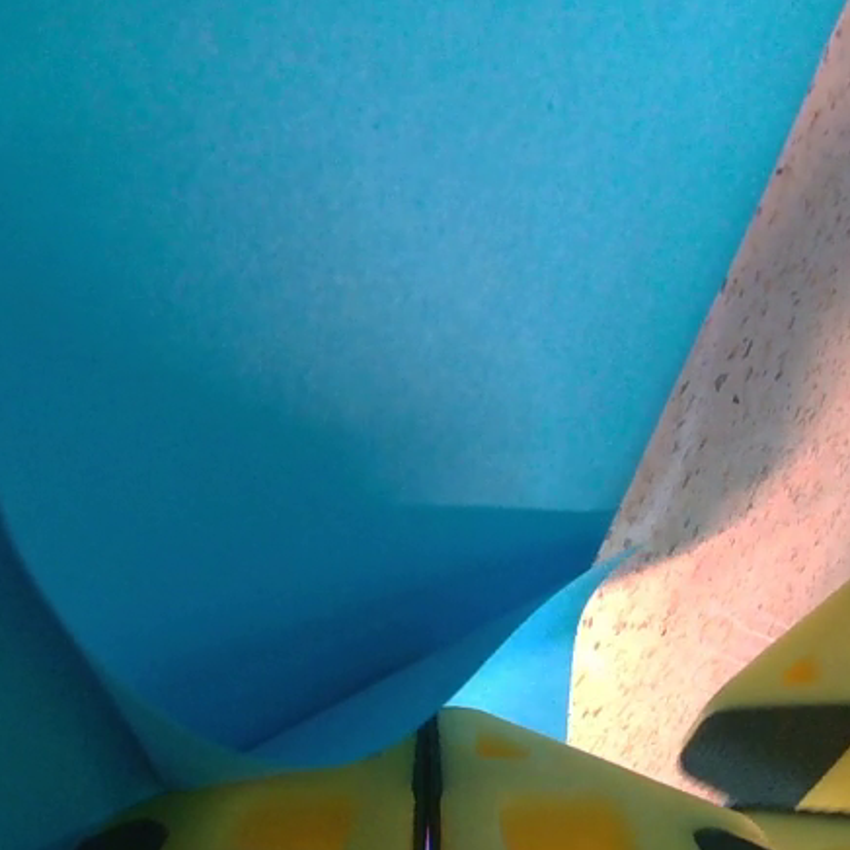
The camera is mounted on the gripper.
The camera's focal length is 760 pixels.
Q1. How far are you from the paper at x=340, y=347? Measure from the fingertips. Use a full sentence.
A1. The paper at x=340, y=347 lies roughly 5 cm from the fingertips.

